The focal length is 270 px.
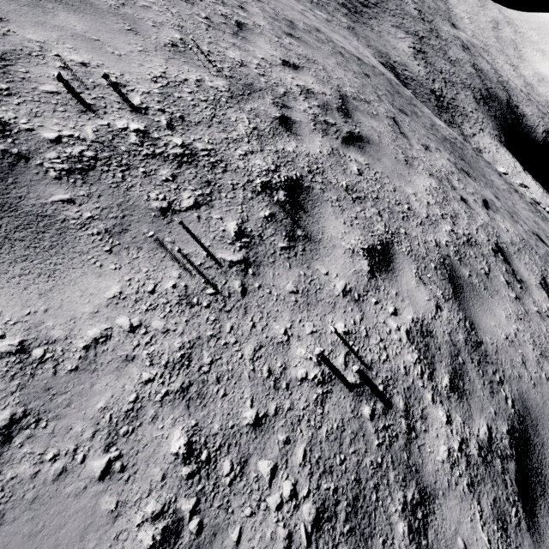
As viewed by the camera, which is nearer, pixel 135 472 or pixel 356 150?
pixel 135 472

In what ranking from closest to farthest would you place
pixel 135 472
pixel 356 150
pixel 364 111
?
pixel 135 472
pixel 356 150
pixel 364 111

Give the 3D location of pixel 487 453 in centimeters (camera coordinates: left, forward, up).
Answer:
(-154, 199, -129)

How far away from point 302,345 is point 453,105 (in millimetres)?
70779

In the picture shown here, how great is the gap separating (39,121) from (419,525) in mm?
3168

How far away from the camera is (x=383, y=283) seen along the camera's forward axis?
8.20 ft

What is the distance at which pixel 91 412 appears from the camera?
3.56ft

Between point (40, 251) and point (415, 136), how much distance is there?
26.8ft

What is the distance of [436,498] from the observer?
63.1 inches

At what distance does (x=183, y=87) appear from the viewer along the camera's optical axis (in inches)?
104

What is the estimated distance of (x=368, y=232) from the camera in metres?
2.84

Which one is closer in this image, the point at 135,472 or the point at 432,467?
the point at 135,472

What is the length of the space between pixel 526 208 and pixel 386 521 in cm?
1658

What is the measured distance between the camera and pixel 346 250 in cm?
249

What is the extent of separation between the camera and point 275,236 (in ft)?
7.01

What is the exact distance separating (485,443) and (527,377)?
132 centimetres

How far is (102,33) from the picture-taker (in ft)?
8.15

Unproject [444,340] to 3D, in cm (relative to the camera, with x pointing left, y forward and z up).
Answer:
(-154, 248, -59)

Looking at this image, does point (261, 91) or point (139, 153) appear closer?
point (139, 153)

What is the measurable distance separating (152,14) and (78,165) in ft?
9.57

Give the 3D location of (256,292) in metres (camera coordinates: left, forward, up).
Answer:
(0.11, 1.77, -0.12)

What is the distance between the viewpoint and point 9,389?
1.01 metres

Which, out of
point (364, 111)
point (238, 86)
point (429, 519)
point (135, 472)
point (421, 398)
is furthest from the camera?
point (364, 111)
